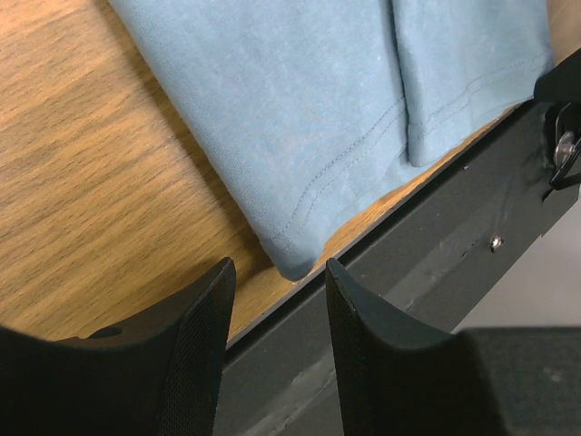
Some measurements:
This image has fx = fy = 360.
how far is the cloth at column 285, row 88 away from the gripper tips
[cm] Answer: The cloth at column 285, row 88 is 7.3 centimetres away.
